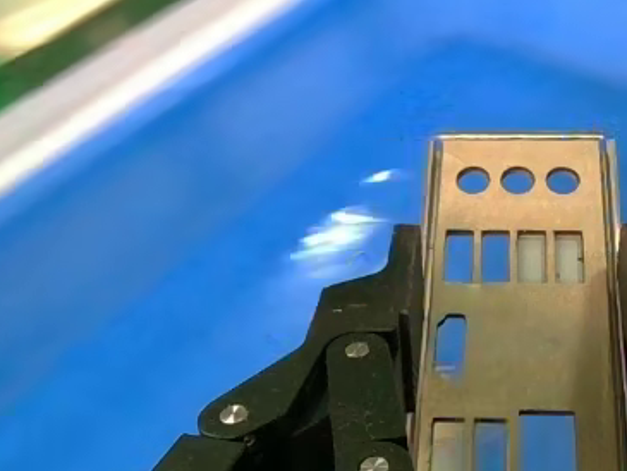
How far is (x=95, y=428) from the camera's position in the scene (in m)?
0.302

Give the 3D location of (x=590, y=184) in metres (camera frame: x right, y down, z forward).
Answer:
(0.064, -0.012, 0.166)

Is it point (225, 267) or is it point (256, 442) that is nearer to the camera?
point (256, 442)

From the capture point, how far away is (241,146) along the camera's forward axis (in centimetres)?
37.4

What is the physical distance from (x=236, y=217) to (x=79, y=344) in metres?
0.085

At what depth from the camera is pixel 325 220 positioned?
1.149ft

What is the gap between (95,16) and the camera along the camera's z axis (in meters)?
3.132

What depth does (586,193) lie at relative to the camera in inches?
6.47

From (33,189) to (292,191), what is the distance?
0.110 metres

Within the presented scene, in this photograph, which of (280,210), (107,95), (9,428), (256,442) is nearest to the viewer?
(256,442)

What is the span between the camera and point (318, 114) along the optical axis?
0.393m

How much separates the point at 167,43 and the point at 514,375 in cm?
41.5

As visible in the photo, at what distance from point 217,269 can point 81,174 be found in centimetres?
6.7

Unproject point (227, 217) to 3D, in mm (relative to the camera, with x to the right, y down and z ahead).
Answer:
(-38, -8, 364)

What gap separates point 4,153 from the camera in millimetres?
464

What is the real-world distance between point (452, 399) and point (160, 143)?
0.233 meters

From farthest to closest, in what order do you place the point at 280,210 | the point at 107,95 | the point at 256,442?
the point at 107,95 > the point at 280,210 > the point at 256,442

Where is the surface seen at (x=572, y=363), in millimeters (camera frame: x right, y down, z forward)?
(51, 26, 143)

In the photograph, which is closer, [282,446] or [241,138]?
[282,446]

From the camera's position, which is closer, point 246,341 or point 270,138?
point 246,341

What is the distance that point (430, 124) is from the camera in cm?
38.2

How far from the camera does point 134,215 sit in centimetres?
34.9
